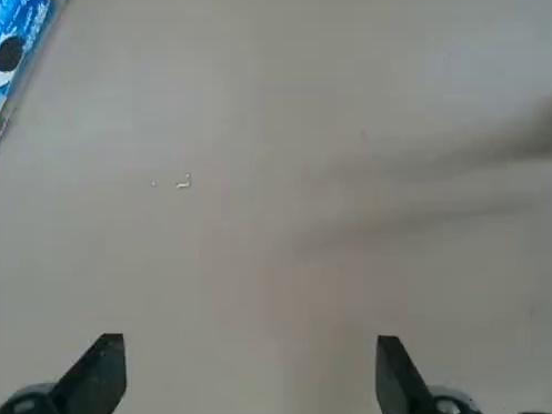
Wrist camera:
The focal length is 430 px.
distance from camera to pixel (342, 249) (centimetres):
62.9
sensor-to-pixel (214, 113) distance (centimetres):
59.6
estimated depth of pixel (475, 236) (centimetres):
63.0
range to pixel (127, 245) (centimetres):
62.2
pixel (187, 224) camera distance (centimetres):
61.9
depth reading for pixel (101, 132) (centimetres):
59.8
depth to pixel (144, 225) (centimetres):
61.8
